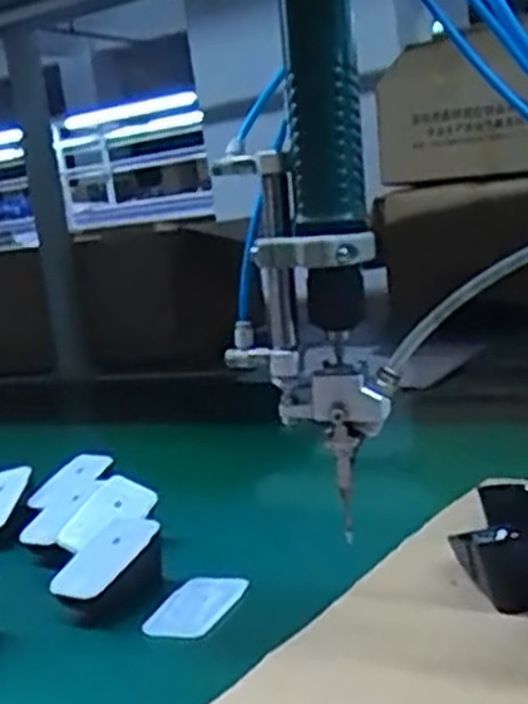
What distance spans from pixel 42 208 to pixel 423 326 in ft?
3.614

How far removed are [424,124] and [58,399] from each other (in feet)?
2.922

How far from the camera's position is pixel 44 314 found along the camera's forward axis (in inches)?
56.50

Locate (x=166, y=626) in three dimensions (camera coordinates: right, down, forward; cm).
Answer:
(-5.6, 15.9, 52.1)

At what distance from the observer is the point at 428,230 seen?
1.782 metres

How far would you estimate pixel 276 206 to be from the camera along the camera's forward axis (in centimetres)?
41.0

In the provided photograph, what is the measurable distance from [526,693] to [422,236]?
147.6 cm

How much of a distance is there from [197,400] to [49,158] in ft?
1.469

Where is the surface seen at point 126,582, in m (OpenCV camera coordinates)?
(-0.085, 0.142, 0.555)

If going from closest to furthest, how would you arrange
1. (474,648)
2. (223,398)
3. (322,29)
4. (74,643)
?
(322,29) → (474,648) → (74,643) → (223,398)

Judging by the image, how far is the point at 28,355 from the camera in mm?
1460

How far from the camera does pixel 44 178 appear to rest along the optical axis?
1.392 metres

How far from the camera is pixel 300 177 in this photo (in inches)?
15.57

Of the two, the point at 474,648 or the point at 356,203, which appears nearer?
the point at 356,203

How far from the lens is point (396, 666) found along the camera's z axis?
43.8 centimetres

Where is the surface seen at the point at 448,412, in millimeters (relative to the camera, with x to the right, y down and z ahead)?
(363, 118, 1711)

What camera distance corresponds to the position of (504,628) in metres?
0.451

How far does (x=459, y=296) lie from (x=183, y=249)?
1.102 meters

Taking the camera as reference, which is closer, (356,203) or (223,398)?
(356,203)

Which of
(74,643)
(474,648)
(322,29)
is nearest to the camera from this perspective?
(322,29)

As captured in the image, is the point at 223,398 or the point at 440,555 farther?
the point at 223,398

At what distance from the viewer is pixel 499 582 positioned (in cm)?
46.2

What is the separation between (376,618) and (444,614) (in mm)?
37
